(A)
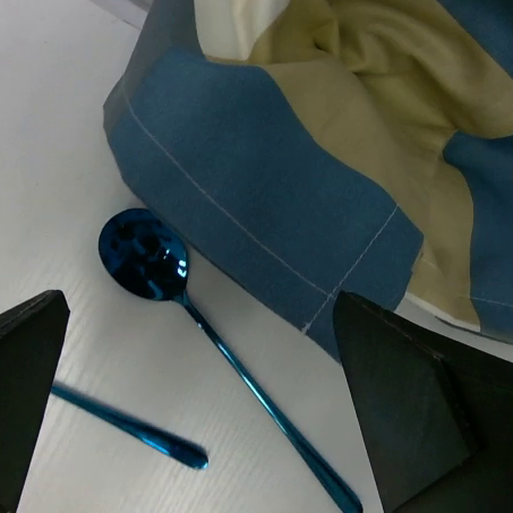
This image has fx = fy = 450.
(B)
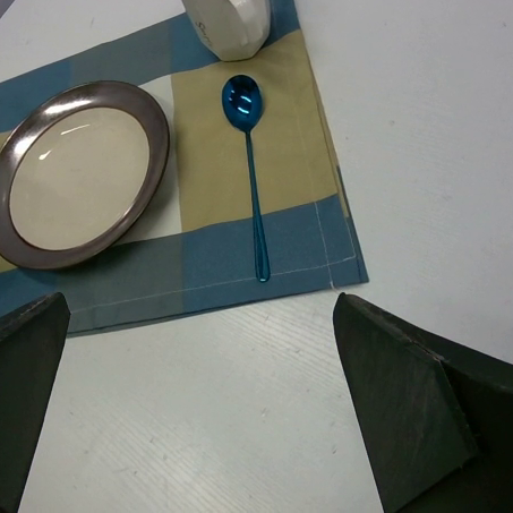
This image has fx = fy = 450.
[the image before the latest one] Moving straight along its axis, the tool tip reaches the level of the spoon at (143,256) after 2.6 in.
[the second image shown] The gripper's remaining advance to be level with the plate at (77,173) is 11.2 in.
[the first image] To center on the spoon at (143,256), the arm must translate left.
